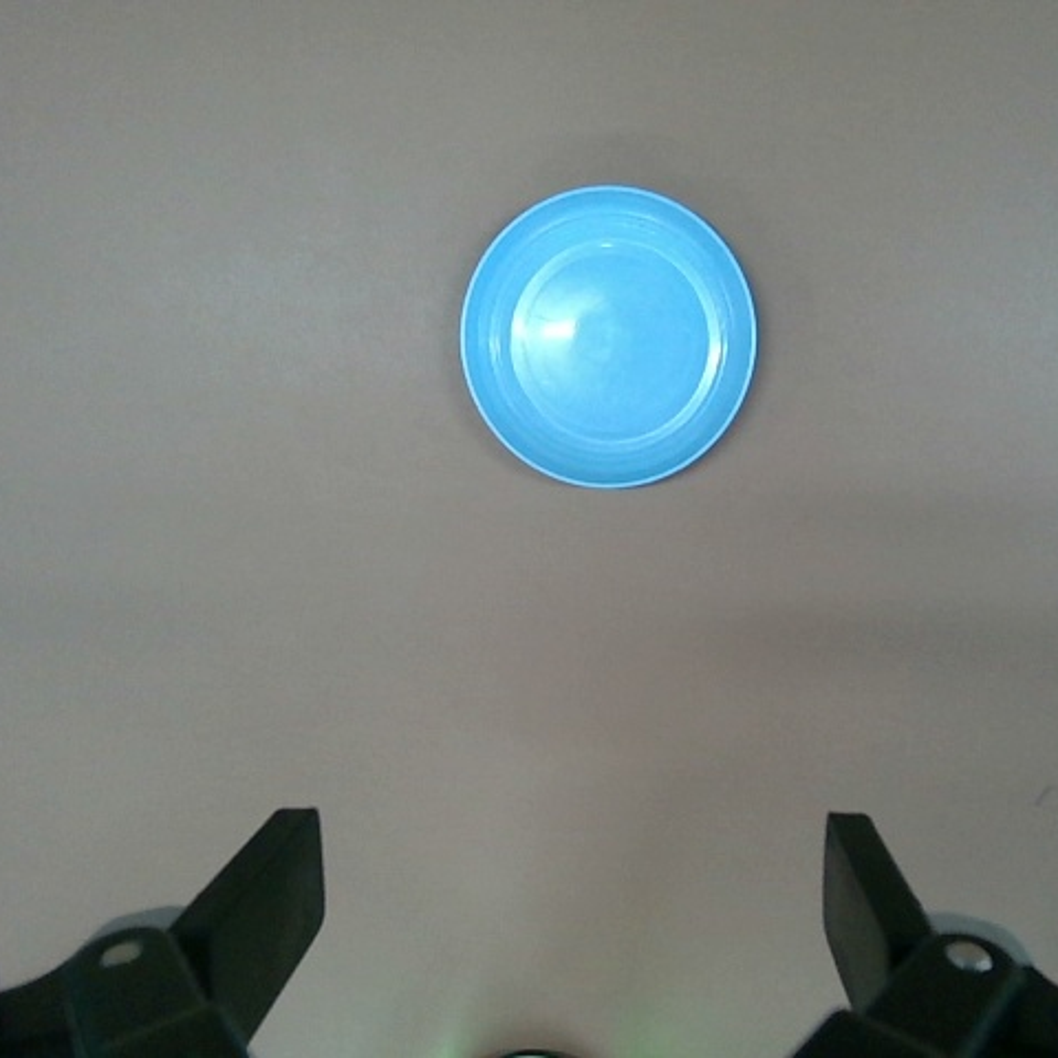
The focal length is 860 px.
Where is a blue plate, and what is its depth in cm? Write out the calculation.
Position in the image: (607, 309)
Opposite edges: (608, 188), (608, 486)
Size in the image = 486 - 188 = 298 px
Actual size ≈ 19.8 cm
Distance from the camera = focal length · actual size / size in the image = 860 · 19.8 / 298 = 57.1 cm
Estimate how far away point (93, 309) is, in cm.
60.2
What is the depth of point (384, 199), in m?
0.59
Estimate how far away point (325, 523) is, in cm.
62.5
